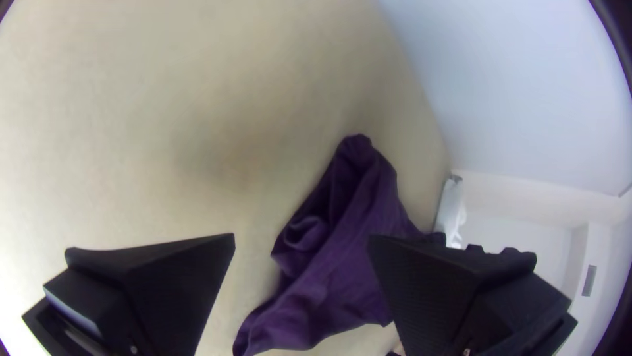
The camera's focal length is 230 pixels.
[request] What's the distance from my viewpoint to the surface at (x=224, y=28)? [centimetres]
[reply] 11.5
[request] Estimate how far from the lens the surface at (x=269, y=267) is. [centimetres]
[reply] 16.7
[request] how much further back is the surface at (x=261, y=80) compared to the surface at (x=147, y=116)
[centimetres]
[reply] 4.4
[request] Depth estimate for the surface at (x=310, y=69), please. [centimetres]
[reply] 16.9
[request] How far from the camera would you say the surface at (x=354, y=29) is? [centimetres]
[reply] 20.5
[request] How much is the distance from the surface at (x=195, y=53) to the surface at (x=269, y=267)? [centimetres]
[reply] 15.9
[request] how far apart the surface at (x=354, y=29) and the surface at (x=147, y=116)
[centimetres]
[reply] 22.2
